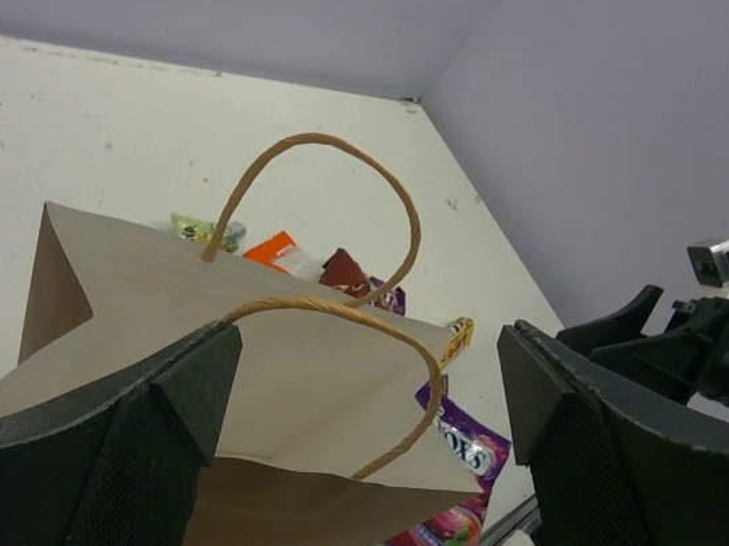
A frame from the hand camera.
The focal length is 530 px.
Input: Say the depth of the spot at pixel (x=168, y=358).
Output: about 0.126 m
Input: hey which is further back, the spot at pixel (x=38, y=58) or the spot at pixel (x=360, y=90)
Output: the spot at pixel (x=360, y=90)
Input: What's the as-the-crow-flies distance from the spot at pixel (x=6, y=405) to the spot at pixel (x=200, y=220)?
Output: about 0.424 m
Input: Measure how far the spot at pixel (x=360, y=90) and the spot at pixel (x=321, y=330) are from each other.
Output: about 0.822 m
